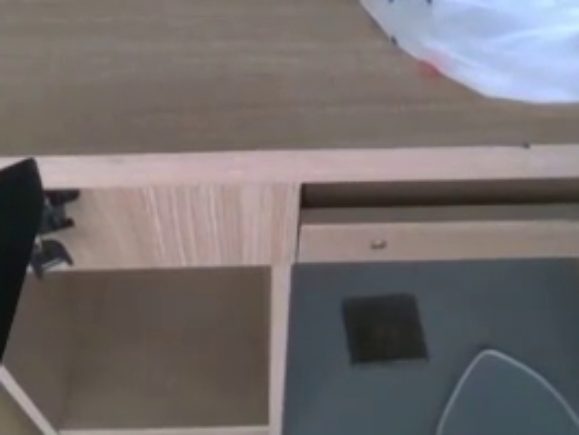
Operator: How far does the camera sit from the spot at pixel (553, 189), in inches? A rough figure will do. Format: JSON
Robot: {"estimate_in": 19}
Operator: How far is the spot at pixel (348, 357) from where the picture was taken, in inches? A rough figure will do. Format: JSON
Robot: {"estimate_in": 40}
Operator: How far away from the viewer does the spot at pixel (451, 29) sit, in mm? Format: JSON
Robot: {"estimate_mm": 366}
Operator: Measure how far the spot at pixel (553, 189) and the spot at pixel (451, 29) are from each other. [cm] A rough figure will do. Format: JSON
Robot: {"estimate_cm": 17}
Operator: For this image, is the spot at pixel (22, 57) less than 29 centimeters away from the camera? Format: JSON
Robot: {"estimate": false}
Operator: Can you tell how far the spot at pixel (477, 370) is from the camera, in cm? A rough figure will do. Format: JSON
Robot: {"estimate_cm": 102}
